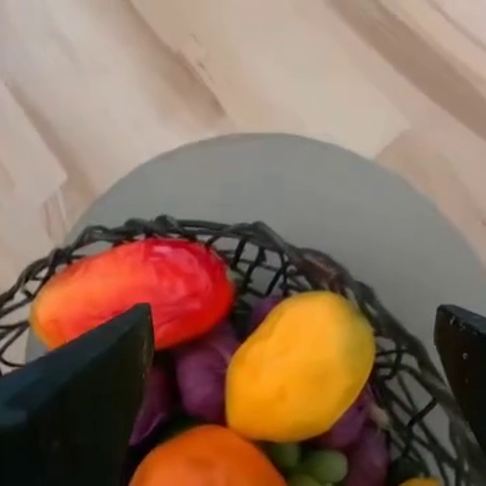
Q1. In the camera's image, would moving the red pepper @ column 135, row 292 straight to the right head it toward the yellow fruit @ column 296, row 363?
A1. Yes

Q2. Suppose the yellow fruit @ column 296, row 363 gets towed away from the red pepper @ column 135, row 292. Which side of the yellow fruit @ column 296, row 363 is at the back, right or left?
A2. Left

